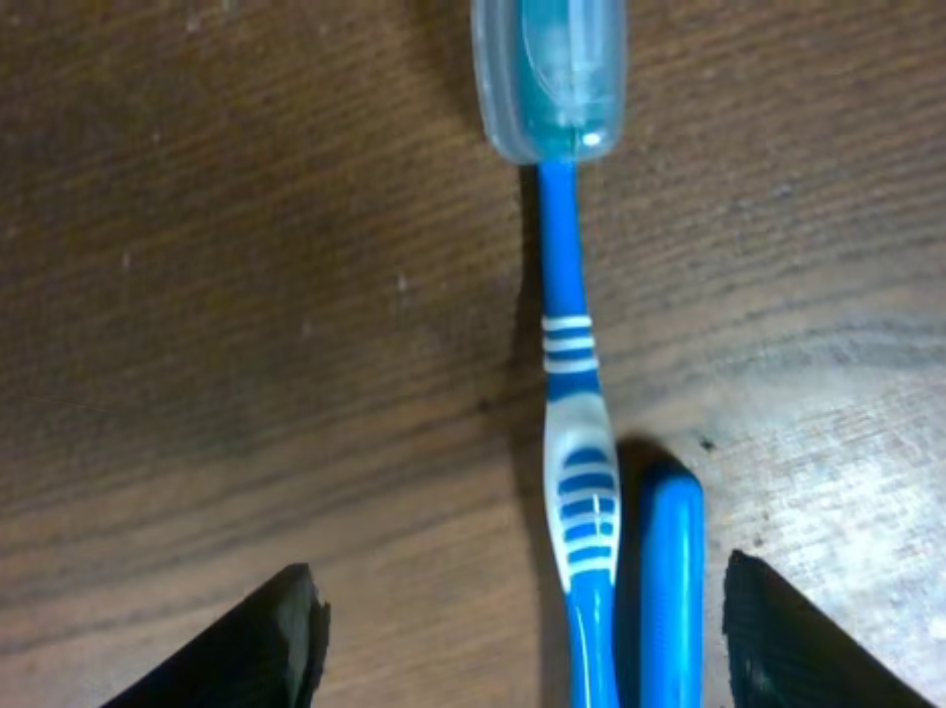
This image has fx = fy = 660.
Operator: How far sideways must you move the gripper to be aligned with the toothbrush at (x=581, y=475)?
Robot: 0.6 inches right
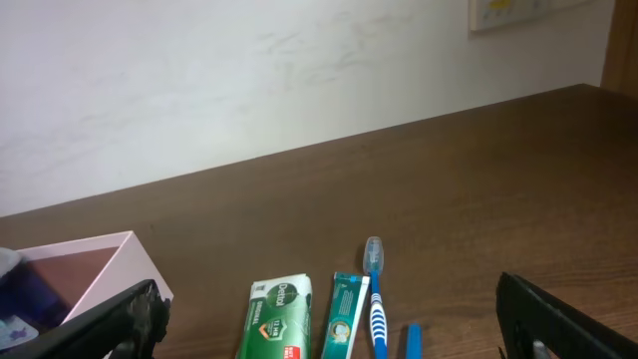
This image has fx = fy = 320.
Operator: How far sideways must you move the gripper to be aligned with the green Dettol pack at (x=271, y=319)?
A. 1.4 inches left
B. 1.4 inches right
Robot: A.
